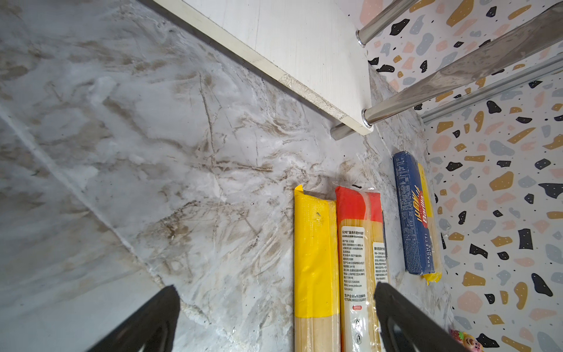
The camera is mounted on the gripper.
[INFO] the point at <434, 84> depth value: 249 mm
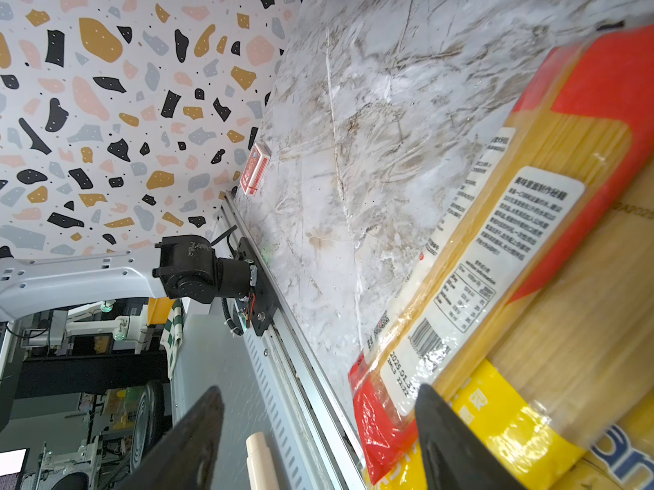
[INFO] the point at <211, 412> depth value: 84 mm
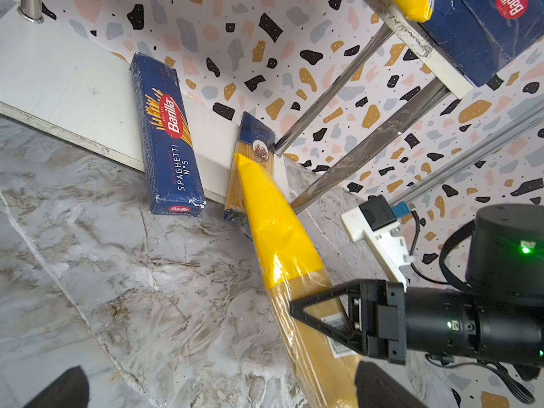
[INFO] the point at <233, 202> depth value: 404 mm
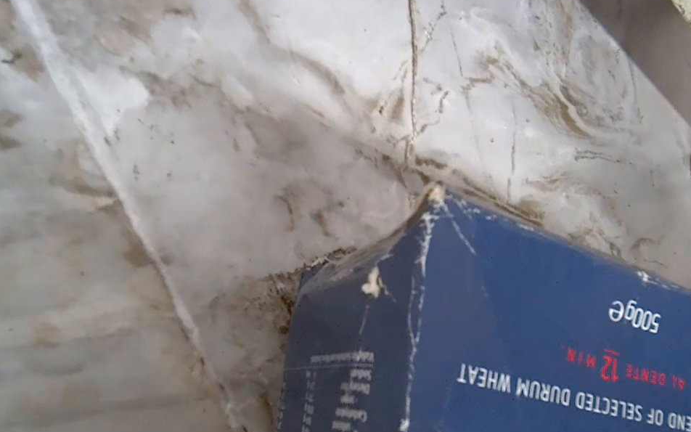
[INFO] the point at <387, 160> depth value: 193 mm
